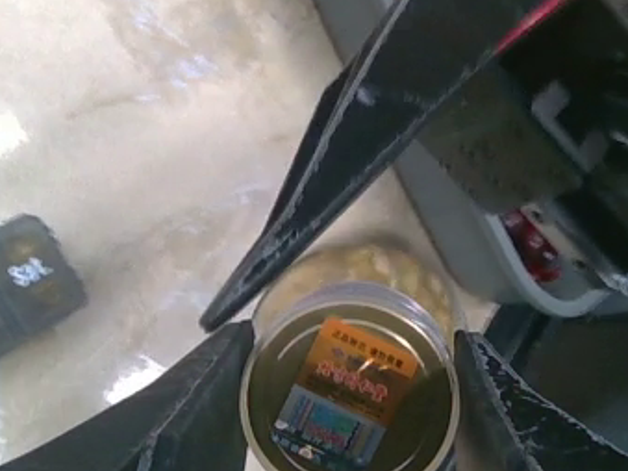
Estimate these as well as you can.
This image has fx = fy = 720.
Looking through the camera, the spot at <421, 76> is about 13.9 centimeters away.
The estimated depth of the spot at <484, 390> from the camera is 10.6 centimeters.
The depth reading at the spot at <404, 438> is 12.8 centimeters.
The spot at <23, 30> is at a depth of 30.7 centimeters.
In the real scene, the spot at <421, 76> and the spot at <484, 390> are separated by 6.3 centimeters, point to point.
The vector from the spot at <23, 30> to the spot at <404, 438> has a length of 25.4 centimeters.
